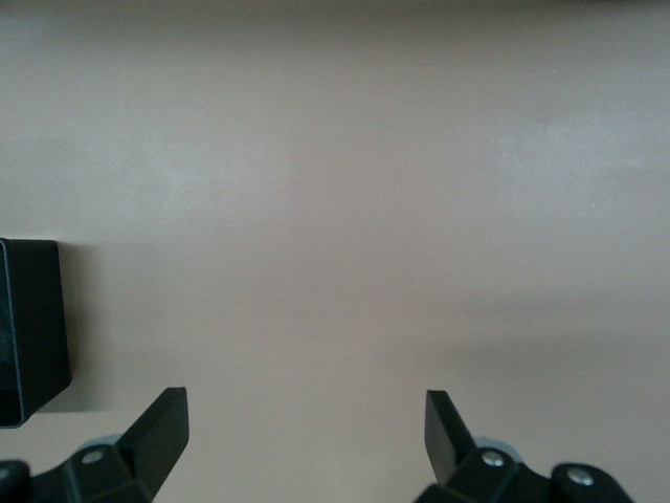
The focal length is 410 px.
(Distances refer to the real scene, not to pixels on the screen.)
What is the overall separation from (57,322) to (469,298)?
0.59 m

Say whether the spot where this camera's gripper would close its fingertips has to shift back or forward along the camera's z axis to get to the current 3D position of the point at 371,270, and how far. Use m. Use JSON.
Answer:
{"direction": "forward", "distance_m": 0.414}

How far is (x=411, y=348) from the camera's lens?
0.58 metres

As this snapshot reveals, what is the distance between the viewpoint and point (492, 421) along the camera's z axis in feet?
1.93

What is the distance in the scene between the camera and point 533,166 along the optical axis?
56.2 cm

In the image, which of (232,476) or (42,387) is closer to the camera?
(42,387)

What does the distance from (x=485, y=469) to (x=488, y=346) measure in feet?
1.71

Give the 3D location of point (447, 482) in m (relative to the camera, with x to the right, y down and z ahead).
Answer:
(0.027, 0.056, 0.098)

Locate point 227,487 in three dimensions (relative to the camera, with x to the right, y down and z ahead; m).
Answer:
(-0.166, 0.354, 0.606)

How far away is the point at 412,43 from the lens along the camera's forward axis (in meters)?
0.55

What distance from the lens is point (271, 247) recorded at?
1.896ft

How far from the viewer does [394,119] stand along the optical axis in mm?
561

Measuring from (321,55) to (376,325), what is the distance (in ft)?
1.26

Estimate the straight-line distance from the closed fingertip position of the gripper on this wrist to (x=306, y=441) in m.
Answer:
0.49

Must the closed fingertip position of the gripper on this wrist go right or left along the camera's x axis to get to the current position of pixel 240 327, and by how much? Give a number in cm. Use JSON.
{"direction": "left", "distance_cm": 13.1}

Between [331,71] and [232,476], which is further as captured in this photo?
[232,476]

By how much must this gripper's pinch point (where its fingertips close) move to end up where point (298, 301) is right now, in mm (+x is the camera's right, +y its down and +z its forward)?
(-45, 9, 419)

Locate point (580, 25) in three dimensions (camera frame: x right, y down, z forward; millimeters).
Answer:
(330, -309, 546)

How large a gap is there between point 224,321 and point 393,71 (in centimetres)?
42.5

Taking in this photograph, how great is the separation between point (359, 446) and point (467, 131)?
1.574ft

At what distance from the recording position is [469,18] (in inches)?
21.60

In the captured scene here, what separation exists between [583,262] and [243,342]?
500 millimetres

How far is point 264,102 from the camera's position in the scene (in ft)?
1.85

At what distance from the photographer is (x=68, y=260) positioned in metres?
0.58
